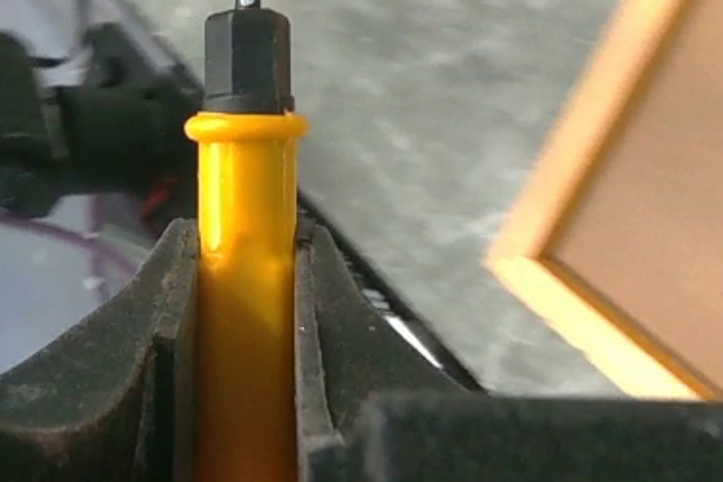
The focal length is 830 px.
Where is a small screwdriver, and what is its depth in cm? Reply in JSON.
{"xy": [247, 178], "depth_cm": 12.2}
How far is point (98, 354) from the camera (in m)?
0.086
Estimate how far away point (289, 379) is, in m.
0.118
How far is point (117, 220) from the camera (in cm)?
52.2
